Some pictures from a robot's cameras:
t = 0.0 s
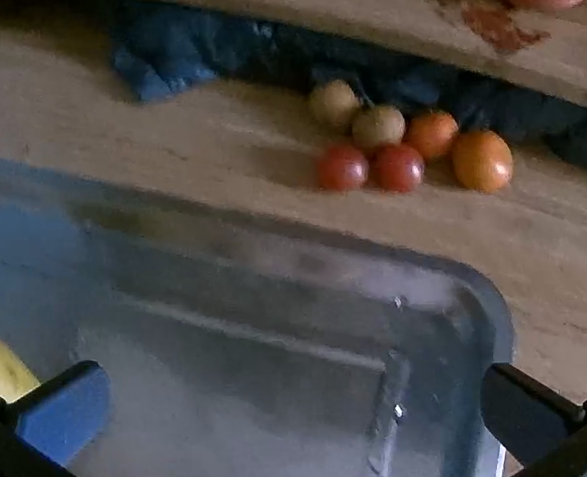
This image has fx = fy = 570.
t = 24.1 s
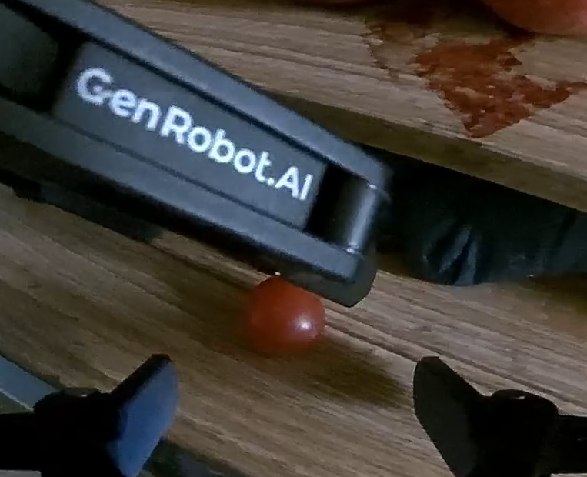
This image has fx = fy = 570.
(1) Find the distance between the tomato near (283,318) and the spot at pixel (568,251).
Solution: 3.5 inches
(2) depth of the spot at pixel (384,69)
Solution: 6.2 inches
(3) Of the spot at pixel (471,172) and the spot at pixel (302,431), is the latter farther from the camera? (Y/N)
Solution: Y
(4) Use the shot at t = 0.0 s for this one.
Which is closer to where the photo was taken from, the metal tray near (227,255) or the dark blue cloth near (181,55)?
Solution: The metal tray
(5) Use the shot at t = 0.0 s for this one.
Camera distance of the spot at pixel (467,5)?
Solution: 11.2 inches
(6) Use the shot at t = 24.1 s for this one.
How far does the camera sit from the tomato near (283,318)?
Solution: 6.8 inches
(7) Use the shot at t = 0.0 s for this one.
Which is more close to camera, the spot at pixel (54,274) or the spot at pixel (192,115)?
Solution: The spot at pixel (54,274)
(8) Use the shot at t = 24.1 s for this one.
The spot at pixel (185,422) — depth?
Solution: 6.9 inches
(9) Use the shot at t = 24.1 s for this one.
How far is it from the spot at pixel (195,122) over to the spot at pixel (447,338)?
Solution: 5.0 inches
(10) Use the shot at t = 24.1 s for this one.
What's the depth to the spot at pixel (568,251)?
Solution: 6.1 inches
